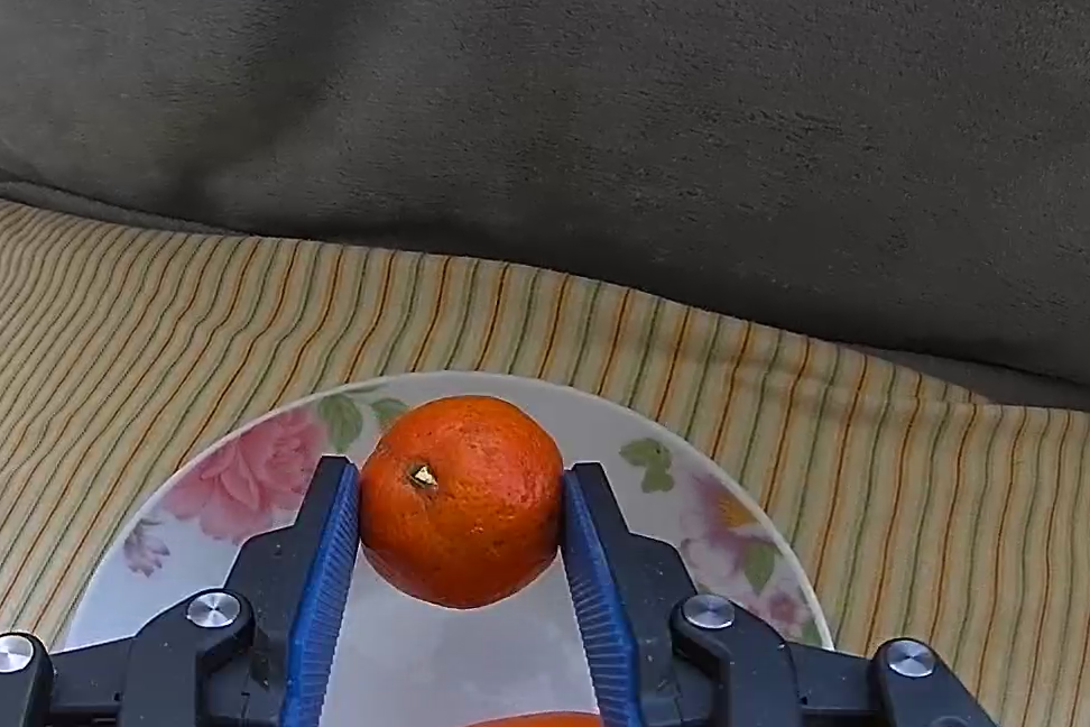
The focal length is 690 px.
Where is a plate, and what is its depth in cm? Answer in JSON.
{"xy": [419, 672], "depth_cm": 15.4}
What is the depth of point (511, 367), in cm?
20.6
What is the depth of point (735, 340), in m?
0.19
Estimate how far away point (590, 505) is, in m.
0.10
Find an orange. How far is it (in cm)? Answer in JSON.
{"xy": [462, 479], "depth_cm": 11.1}
